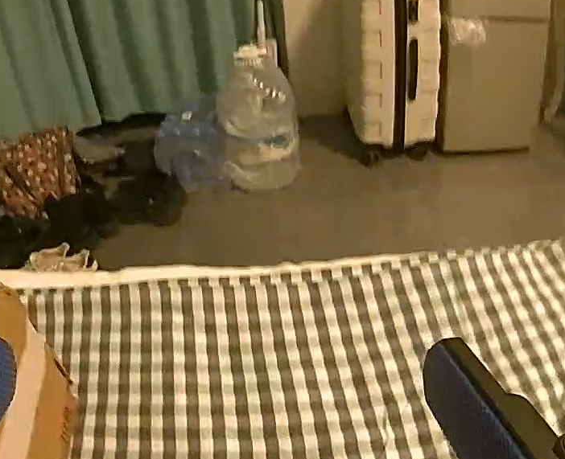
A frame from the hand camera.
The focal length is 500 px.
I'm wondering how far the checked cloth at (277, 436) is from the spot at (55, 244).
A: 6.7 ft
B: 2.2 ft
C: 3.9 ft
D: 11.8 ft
C
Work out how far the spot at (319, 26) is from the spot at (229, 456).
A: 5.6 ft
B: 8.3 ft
A
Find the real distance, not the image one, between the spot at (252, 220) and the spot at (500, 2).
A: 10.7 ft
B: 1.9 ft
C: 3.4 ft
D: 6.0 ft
C
